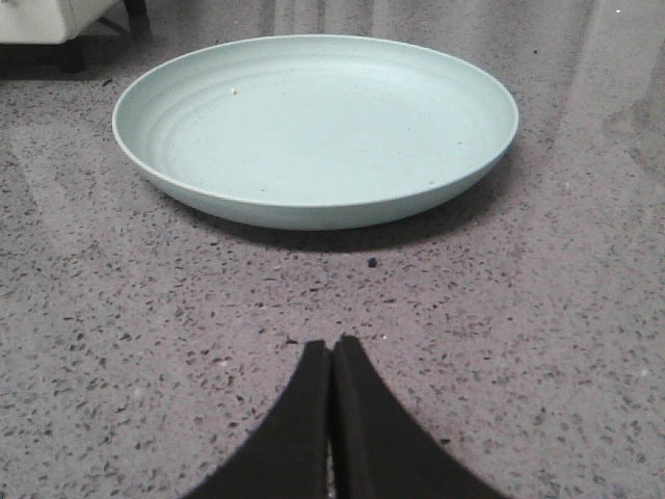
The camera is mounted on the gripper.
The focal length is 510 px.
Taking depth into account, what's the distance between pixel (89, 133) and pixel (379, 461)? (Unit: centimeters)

27.6cm.

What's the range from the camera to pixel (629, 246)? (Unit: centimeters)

21.1cm.

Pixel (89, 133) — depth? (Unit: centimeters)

28.7cm.

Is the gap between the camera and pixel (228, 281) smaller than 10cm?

No.

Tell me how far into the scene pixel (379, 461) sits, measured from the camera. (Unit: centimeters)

6.9cm.

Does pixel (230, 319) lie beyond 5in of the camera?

Yes.

